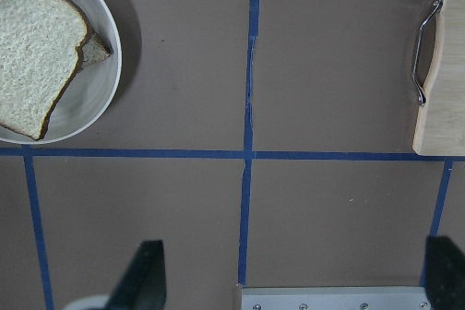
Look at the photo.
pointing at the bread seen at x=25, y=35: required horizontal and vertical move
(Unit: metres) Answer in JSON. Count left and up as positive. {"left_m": 0.229, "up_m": 0.084}
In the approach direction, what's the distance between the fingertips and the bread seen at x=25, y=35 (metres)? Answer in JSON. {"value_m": 0.245}
